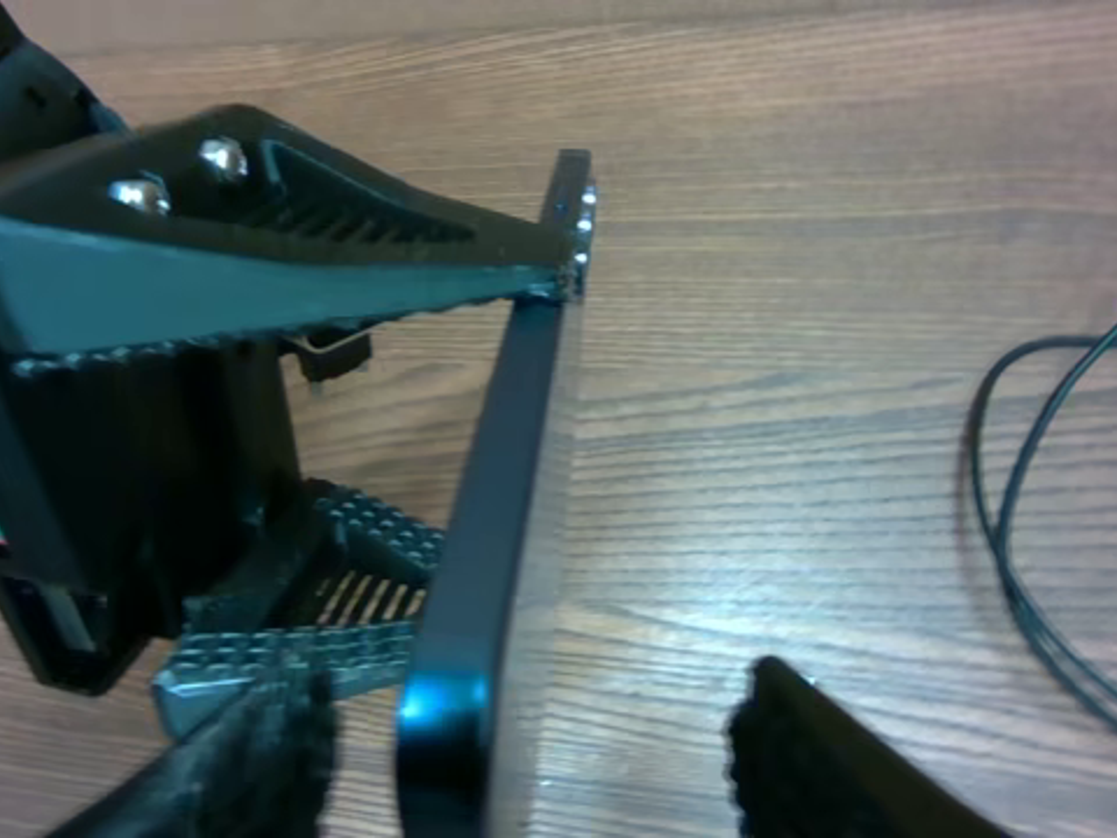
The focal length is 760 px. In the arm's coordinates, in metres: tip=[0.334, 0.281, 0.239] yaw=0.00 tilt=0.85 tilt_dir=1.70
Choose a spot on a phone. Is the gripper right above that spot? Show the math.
Phone: pixel (496, 466)
Spot straight below the gripper: (545, 693)
Error right in the image ~ -0.002 m
Error up in the image ~ 0.022 m
Image right, in the arm's axes = (cos(yaw), sin(yaw)) = (cos(0.00), sin(0.00)) = (1.000, 0.000)
Image up, in the arm's axes = (-sin(yaw), cos(yaw)) = (0.000, 1.000)
Move = error right * image right + error up * image up = -0.002 * (1.000, 0.000) + 0.022 * (0.000, 1.000) = (-0.002, 0.022) m
Target = tip + move = (0.334, 0.281) + (-0.002, 0.022) = (0.332, 0.303) m
Length of the move = sqrt((-0.002)**2 + 0.022**2) = 0.022 m
Lined up (within 0.02 m)? 0.022 >= 0.02, so no
